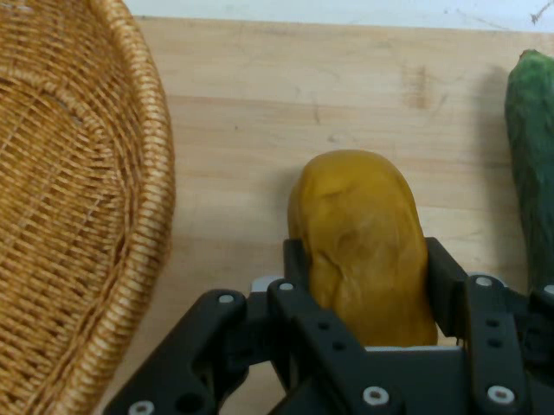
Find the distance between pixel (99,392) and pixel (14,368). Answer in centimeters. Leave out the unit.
9.3
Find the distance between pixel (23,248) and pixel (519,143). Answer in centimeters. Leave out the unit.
22.6
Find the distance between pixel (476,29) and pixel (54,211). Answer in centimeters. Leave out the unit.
22.3
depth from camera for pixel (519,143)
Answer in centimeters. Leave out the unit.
21.9
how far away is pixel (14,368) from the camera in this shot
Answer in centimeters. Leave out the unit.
23.3
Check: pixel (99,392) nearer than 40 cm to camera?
yep
